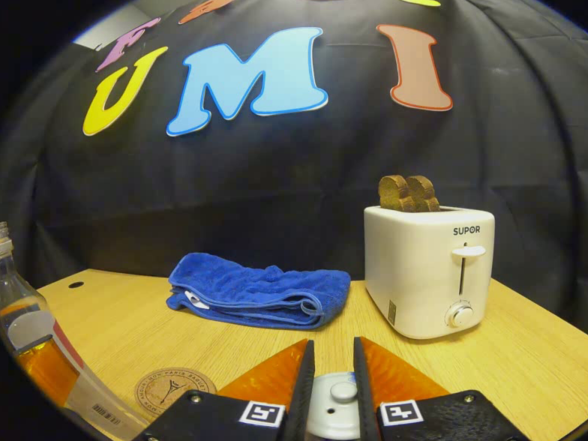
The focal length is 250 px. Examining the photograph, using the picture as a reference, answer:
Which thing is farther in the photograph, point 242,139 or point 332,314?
point 242,139

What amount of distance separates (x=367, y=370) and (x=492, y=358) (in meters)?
0.20

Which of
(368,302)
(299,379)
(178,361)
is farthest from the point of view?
(368,302)

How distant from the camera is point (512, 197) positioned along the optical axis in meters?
0.35

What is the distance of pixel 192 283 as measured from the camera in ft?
1.21

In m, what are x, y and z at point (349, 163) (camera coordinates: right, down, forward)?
(0.099, -0.121, 0.419)

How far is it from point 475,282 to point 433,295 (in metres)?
0.05

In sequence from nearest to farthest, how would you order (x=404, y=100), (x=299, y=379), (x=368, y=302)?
(x=299, y=379) < (x=368, y=302) < (x=404, y=100)

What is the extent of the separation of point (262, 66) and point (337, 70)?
0.16 meters

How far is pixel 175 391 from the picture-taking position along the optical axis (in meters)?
0.15

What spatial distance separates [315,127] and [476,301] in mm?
399

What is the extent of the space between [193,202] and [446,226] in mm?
428

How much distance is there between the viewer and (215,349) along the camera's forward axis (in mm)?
237

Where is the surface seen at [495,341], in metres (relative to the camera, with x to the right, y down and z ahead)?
(0.225, 0.156, 0.167)

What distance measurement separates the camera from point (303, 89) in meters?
0.40

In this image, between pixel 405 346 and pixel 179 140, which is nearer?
pixel 405 346

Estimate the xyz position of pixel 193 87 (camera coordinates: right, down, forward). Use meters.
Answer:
(-0.231, -0.329, 0.417)

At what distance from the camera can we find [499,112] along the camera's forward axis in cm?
35.2

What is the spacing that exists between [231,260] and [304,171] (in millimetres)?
241

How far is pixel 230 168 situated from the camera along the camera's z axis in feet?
1.41

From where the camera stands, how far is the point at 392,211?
27.6 centimetres

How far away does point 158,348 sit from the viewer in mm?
228

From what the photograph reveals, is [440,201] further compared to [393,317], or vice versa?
[440,201]
